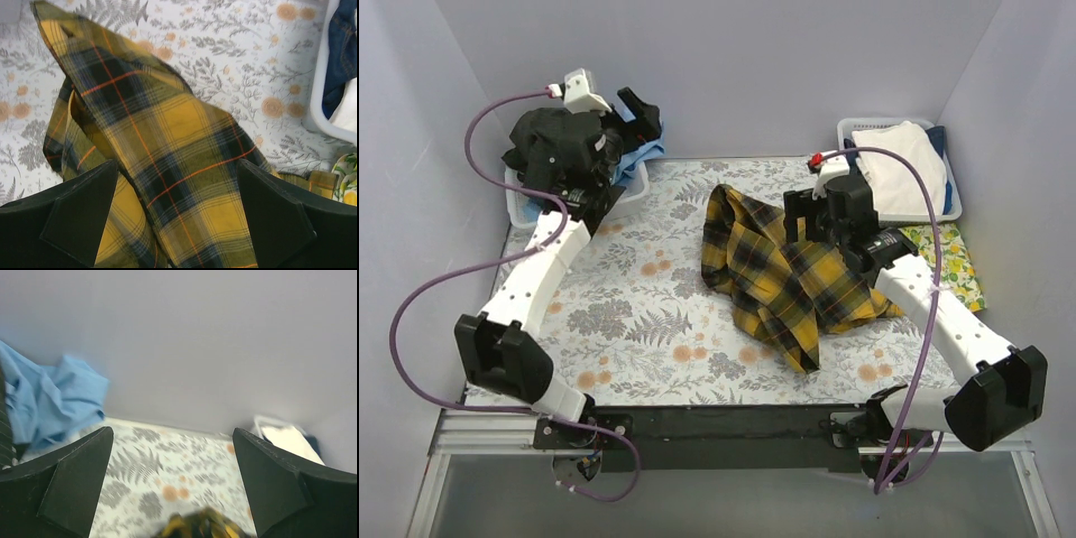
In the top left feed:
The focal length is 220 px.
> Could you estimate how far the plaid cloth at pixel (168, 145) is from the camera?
9.7 in
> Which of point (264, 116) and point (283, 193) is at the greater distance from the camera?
point (264, 116)
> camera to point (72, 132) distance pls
8.7 in
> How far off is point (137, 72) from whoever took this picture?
8.7 in
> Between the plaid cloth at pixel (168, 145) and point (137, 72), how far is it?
3.3 in
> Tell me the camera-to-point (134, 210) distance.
8.7 in
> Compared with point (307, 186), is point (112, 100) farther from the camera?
no
